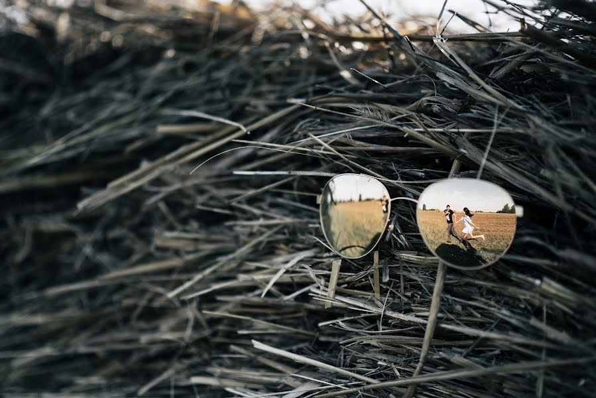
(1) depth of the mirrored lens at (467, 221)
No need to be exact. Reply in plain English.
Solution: Depth: 0.29 m.
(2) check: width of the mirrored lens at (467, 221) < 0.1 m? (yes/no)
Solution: yes
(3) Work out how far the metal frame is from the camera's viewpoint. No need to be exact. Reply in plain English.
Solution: Depth: 0.31 m.
